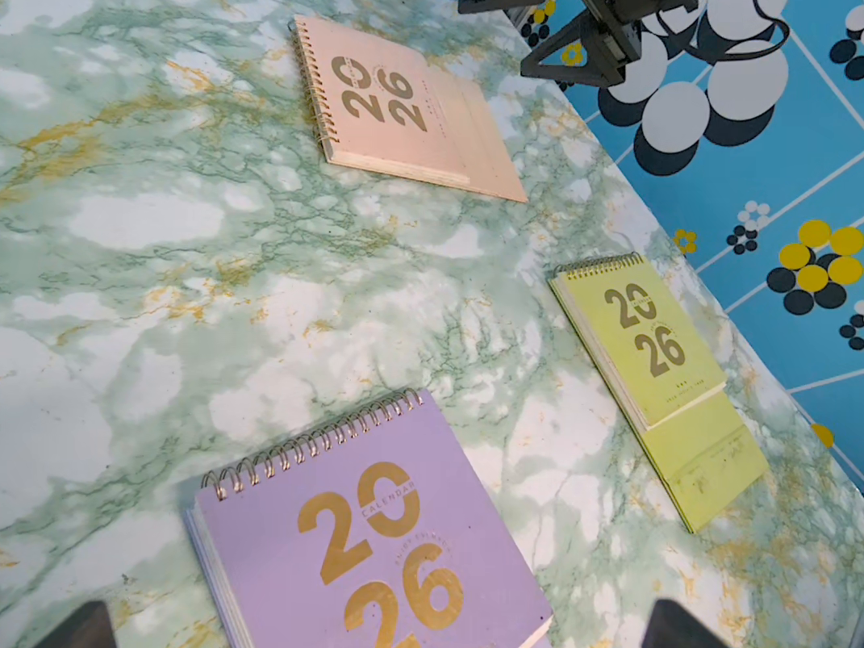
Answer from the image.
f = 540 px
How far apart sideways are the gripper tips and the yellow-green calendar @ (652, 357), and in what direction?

0.245m to the right

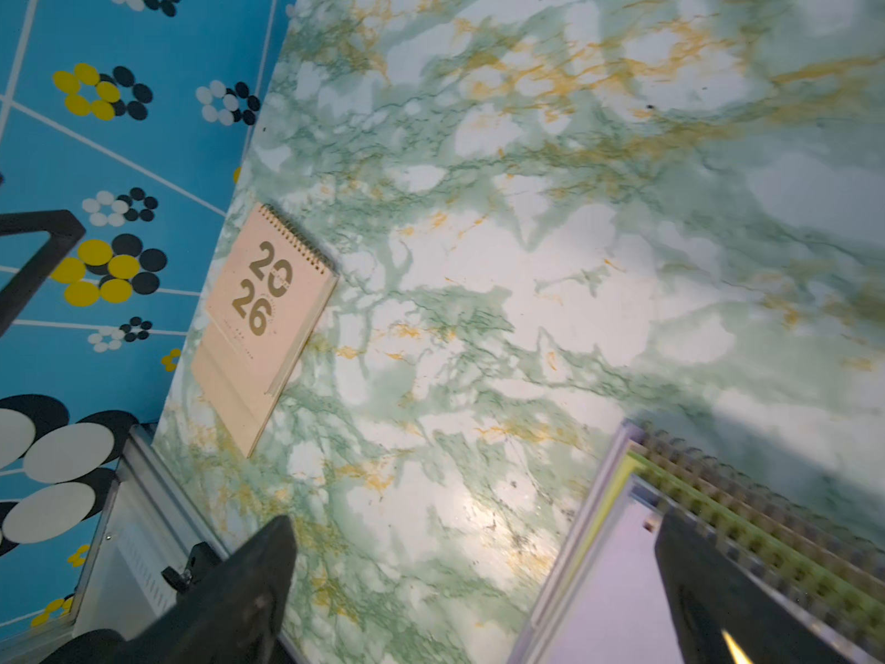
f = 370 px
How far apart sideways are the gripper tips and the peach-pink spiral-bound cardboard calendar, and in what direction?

0.210m to the left

